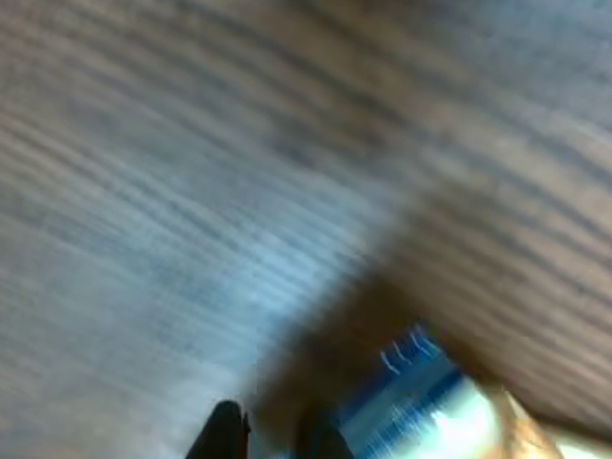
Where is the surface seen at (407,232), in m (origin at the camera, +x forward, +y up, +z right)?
(0.125, -0.001, 0.022)

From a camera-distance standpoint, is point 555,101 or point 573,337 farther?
point 573,337

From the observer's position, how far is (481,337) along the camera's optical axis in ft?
0.451

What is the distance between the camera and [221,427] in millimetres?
82

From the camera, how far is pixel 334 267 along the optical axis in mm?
131

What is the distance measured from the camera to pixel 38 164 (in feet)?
0.410

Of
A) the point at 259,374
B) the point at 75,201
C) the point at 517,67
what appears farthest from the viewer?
the point at 259,374

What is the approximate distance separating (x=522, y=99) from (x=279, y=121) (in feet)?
0.153

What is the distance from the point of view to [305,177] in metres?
0.120

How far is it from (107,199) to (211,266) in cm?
3.0

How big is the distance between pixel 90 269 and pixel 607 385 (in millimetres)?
133

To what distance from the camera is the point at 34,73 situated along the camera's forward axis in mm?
114

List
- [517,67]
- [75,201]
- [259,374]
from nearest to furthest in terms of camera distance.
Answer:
1. [517,67]
2. [75,201]
3. [259,374]

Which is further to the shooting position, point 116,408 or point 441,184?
point 116,408

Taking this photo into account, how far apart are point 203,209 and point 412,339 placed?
0.061 metres

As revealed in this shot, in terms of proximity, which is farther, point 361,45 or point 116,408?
point 116,408

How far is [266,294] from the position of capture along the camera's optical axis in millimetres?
137

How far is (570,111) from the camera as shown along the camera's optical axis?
0.354ft

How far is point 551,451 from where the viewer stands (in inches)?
5.89

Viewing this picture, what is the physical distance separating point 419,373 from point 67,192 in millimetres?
99

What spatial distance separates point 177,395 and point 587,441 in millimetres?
113

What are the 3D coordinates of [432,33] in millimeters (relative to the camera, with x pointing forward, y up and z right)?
(103, 36, 23)

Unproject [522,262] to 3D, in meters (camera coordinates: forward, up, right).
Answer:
(0.126, -0.007, 0.047)
